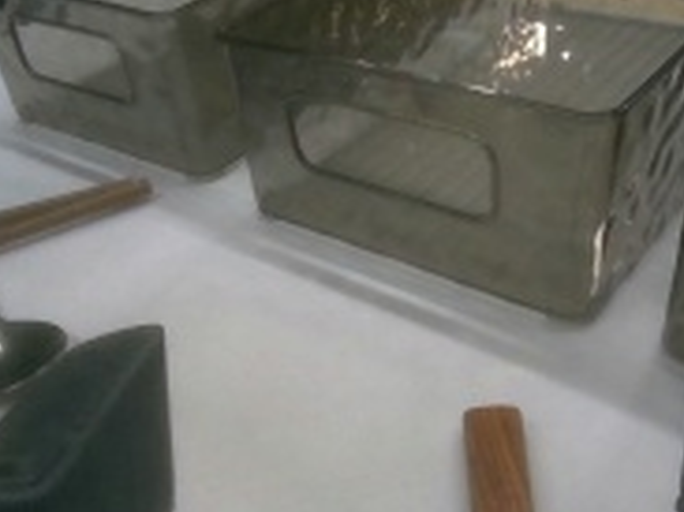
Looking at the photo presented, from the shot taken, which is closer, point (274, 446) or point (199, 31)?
point (274, 446)

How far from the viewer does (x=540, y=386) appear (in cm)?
24.6

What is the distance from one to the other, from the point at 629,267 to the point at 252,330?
0.132m

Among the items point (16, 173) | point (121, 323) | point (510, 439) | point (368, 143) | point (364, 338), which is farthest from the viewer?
point (16, 173)

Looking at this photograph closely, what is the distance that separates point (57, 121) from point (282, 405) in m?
0.240

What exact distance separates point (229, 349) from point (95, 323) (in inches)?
2.21

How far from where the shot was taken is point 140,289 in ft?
1.024

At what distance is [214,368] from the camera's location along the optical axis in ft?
0.888

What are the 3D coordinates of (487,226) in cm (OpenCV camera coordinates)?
(4.7, -0.9, 26.5)

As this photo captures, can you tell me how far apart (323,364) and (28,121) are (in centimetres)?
26.1

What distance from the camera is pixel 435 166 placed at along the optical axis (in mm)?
319

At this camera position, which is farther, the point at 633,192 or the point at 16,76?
the point at 16,76

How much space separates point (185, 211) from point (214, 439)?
13.5cm

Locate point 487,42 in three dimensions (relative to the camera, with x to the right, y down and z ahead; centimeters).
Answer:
(8.0, -11.5, 45.3)

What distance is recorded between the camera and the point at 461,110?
246 mm

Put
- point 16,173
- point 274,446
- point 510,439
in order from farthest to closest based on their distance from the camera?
1. point 16,173
2. point 274,446
3. point 510,439

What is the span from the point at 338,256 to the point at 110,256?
0.094 m

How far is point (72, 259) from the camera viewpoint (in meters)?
0.333

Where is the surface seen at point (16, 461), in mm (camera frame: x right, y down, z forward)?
(-27, 17, 66)

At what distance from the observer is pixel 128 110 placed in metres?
0.375

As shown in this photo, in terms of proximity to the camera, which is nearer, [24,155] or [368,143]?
[368,143]

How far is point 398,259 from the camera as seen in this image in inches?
11.94

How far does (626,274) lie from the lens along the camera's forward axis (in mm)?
278
